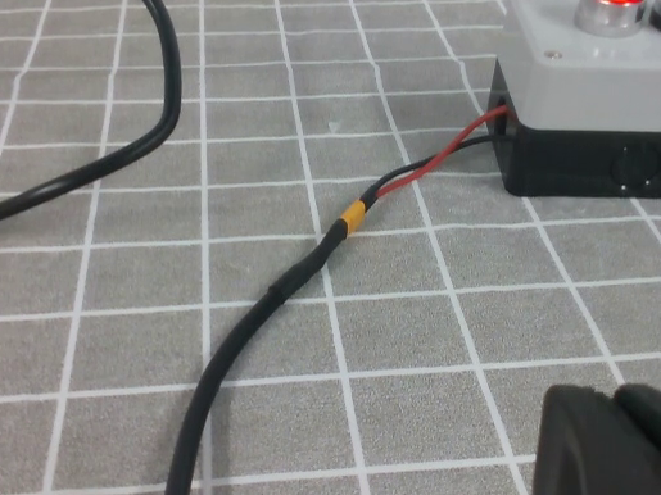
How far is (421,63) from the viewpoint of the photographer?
456mm

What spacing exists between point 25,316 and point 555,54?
23.5cm

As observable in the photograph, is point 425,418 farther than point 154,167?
No

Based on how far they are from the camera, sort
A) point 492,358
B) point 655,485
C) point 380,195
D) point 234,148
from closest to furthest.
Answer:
point 655,485 < point 492,358 < point 380,195 < point 234,148

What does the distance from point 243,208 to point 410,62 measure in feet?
0.535

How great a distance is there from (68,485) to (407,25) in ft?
1.170

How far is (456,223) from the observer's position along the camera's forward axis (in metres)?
0.343

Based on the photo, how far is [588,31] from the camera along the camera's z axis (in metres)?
0.337

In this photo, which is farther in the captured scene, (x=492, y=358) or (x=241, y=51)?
(x=241, y=51)

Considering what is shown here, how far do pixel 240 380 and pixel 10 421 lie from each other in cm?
7.8

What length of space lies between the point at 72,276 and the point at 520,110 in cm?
19.9

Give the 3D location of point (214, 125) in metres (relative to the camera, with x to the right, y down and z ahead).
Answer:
(-0.060, -0.063, 0.402)

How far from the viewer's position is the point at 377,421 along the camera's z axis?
26.1cm

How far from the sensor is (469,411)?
26.6 cm

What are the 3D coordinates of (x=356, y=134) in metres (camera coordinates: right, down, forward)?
(0.013, -0.058, 0.398)

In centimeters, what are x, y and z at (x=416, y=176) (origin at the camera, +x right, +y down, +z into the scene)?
(4.0, -3.3, 36.8)

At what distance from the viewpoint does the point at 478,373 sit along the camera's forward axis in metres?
0.278

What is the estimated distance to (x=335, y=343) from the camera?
0.945 feet

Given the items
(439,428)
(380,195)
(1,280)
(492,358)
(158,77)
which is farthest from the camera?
(158,77)

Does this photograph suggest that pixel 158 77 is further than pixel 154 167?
Yes

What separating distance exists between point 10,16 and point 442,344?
371mm

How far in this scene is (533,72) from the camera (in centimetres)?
32.4

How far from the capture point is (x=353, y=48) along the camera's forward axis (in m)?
0.470
